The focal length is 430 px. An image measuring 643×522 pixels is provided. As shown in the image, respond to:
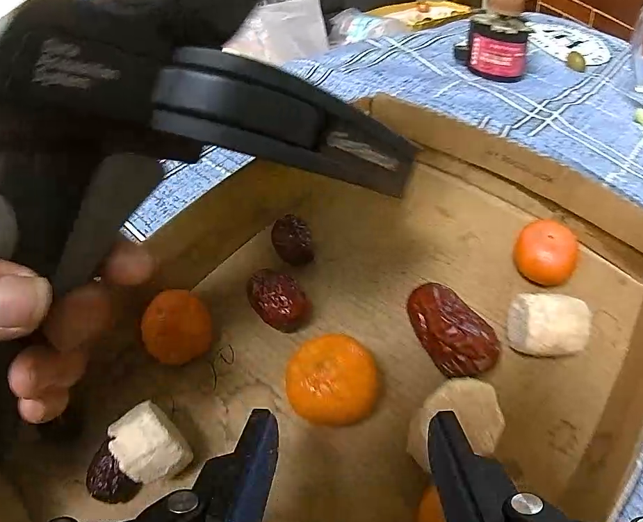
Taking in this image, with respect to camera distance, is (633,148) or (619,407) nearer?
(619,407)

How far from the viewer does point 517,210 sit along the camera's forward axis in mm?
226

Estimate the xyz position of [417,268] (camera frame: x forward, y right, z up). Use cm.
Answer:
(20.4, 4.6, -0.3)

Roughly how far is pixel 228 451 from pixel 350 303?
0.278 feet

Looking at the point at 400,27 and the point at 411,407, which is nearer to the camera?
the point at 411,407

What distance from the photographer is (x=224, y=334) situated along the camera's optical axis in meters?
0.188

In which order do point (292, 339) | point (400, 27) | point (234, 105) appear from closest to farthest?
1. point (234, 105)
2. point (292, 339)
3. point (400, 27)

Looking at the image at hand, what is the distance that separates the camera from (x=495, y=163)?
22.3 cm

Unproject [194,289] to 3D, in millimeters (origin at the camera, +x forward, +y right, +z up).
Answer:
(209, -64, -13)

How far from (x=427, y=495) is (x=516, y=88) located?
34.9 cm

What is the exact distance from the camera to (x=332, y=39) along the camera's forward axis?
0.923 metres

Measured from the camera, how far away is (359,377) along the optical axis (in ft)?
0.475

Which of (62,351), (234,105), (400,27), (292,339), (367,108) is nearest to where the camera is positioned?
(234,105)

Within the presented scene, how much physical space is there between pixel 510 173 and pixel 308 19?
65.6 cm

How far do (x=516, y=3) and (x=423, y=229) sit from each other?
246 millimetres

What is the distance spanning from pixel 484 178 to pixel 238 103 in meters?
0.190

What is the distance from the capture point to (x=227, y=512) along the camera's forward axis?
0.071 meters

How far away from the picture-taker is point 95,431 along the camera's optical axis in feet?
0.526

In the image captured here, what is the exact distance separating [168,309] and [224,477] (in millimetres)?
100

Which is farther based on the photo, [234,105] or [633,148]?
[633,148]

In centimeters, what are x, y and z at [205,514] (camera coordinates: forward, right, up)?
(7.0, -2.4, -4.9)

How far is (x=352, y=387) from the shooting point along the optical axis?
14.3 cm

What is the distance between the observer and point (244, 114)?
8.1 cm
